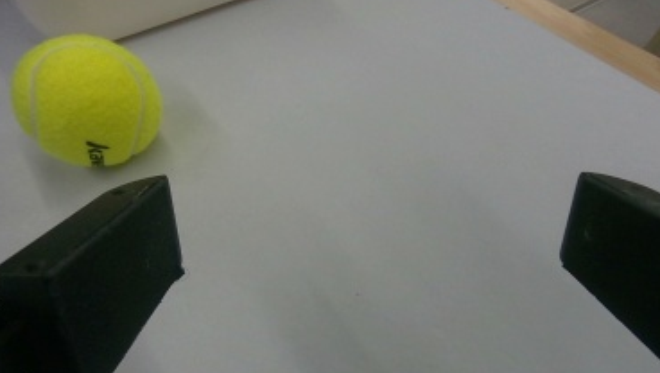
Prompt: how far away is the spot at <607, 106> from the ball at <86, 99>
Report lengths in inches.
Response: roughly 13.1 inches

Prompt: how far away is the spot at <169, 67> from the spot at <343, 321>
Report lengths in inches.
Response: roughly 8.6 inches

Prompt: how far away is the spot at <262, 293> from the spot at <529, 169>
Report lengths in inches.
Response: roughly 7.0 inches

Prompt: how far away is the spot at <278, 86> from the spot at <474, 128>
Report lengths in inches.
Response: roughly 5.4 inches

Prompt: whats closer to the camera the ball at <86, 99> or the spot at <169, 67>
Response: the ball at <86, 99>

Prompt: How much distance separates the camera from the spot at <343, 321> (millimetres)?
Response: roughly 177 millimetres

